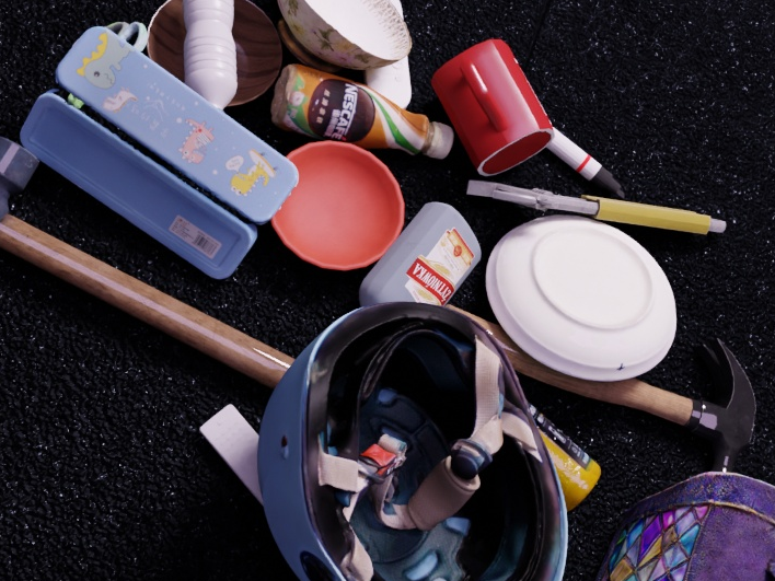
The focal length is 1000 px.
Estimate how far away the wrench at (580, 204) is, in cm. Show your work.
Opposite edges: (465, 189), (725, 228)
True size across the view ≈ 25.0 cm
Apparent size = √((725 - 465)² + (228 - 189)²) = 263 px
Distance = focal length · true size / apparent size = 1000 · 25.0 / 263 = 95.1 cm
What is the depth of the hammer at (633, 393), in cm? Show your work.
Opposite edges: (460, 309), (743, 450)
True size across the view ≈ 28.6 cm
Apparent size = √((743 - 460)² + (450 - 309)²) = 316 px
Distance = focal length · true size / apparent size = 1000 · 28.6 / 316 = 90.5 cm
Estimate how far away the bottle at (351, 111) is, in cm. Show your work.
Opposite edges: (273, 91), (451, 146)
True size across the view ≈ 17.0 cm
Apparent size = √((451 - 273)² + (146 - 91)²) = 186 px
Distance = focal length · true size / apparent size = 1000 · 17.0 / 186 = 91.4 cm
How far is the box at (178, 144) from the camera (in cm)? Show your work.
Opposite edges: (57, 67), (271, 220)
True size across the view ≈ 21.4 cm
Apparent size = √((271 - 57)² + (220 - 67)²) = 263 px
Distance = focal length · true size / apparent size = 1000 · 21.4 / 263 = 81.4 cm
